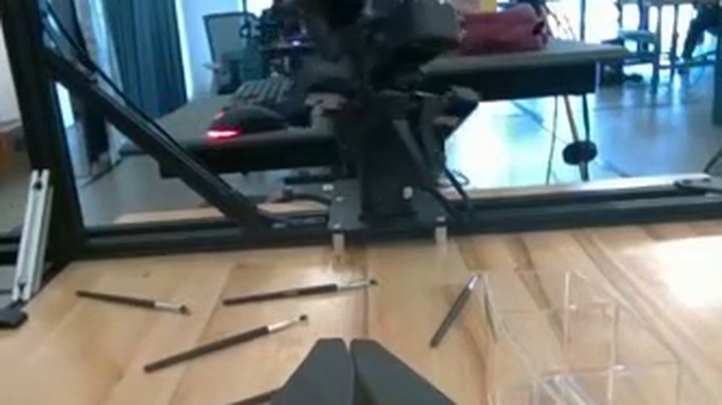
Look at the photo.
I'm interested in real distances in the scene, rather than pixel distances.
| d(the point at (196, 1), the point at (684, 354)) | 491.9 cm |
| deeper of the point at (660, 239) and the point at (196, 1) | the point at (196, 1) |
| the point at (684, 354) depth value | 49.7 cm |
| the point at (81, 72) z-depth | 71.7 cm |
